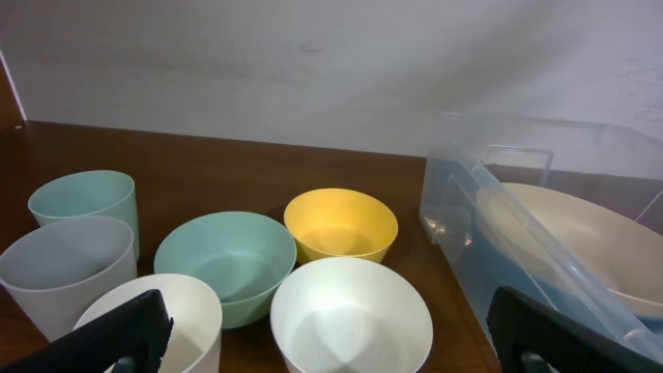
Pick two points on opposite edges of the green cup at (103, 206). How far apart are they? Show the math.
True span ≈ 8.2 cm
Edge pixels: (43, 185), (137, 219)
Span in pixels = sqrt((137 - 43)^2 + (219 - 185)^2) = 100 px
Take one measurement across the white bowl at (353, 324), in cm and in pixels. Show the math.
True span ≈ 11.6 cm
Edge pixels: (270, 314), (429, 314)
Span in pixels = 429 - 270 = 159 px
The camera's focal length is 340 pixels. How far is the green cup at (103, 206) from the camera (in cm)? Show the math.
Depth = focal length * true span / span in pixels = 340 * 8.2 / 100 = 27.9 cm
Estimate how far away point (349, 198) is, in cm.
40.0
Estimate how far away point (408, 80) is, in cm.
56.5
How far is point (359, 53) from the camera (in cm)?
54.6
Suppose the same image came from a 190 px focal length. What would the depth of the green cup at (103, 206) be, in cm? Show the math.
Depth = focal length * true span / span in pixels = 190 * 8.2 / 100 = 15.6 cm
